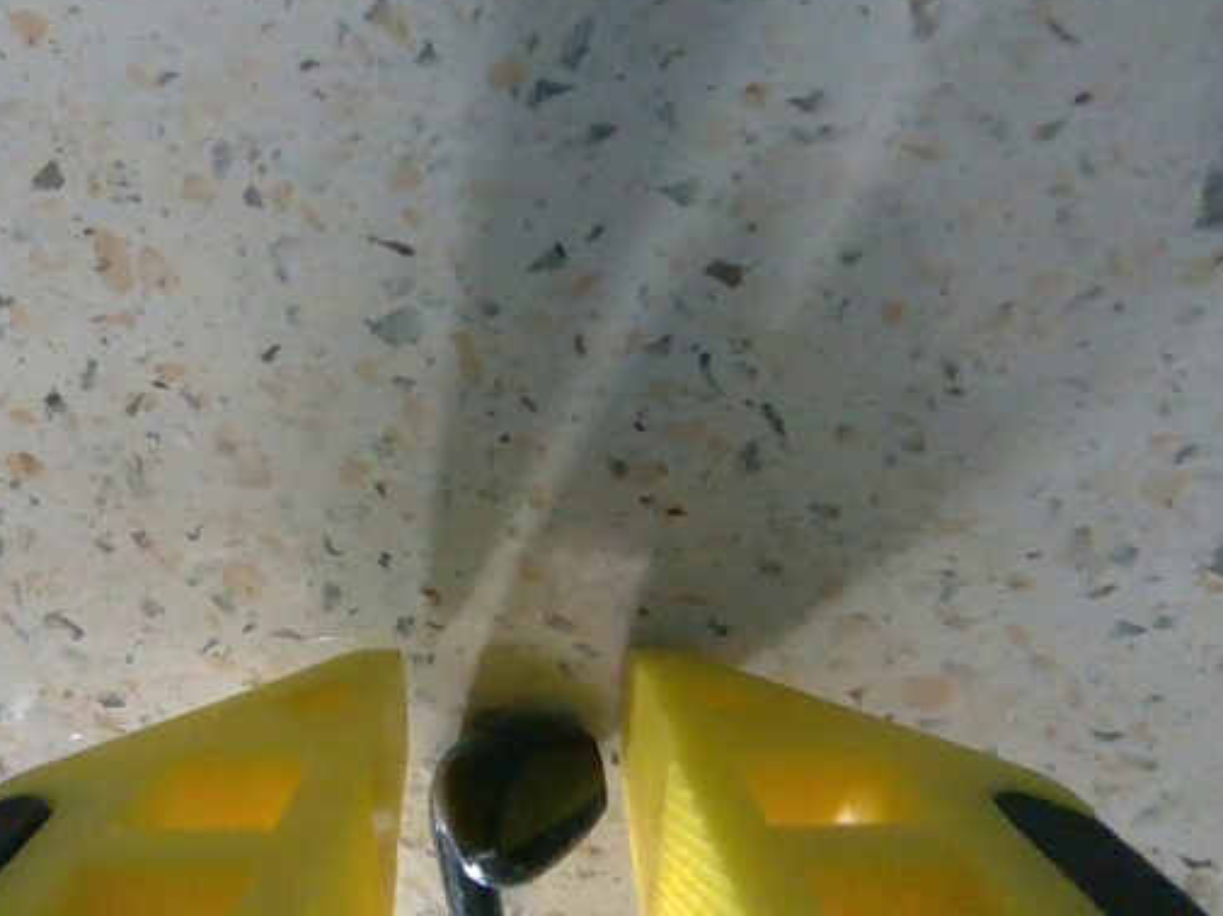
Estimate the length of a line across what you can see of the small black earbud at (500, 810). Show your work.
Physical size ≈ 1.7 cm
Edge pixels: (432, 810), (604, 810)
Size in the image = 604 - 432 = 172 px
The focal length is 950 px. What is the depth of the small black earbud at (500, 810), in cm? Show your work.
Depth = focal length * physical size / size in the image = 950 * 1.7 / 172 = 9.4 cm
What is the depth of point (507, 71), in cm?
7.1
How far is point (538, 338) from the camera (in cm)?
8.0
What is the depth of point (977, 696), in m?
0.086
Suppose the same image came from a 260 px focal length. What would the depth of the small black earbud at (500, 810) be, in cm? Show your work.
Depth = focal length * physical size / size in the image = 260 * 1.7 / 172 = 2.6 cm
